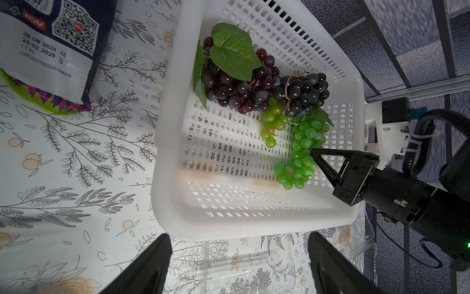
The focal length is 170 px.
the basket located at <168, 127> offset from the fingertips along pointing direction	5 cm
the basket located at <168, 127> lateral side vs the fingertips	left
